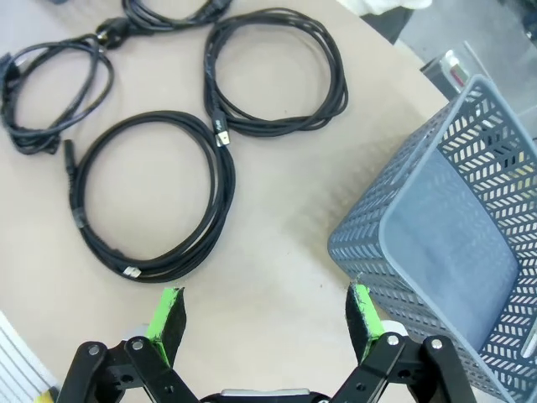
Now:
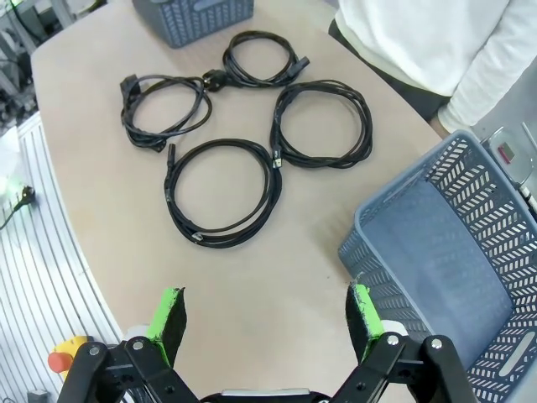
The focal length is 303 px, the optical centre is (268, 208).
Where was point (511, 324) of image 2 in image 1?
[521, 288]
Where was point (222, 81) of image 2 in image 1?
[124, 31]
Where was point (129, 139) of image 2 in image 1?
[14, 146]
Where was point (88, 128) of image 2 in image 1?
out of view
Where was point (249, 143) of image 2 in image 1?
[176, 115]
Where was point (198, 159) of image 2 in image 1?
[107, 151]
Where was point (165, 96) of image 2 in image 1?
[52, 70]
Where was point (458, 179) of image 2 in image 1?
[463, 132]
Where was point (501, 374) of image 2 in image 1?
[523, 354]
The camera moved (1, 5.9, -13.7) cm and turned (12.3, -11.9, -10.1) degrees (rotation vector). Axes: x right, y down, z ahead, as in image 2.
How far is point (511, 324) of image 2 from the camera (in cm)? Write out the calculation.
Match in image 1: (521, 288)
Lens distortion: too large to triangulate
Depth ≈ 33.5 cm
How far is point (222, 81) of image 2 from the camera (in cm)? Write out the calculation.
Match in image 1: (124, 31)
Lens distortion: too large to triangulate
Depth ≈ 47.8 cm
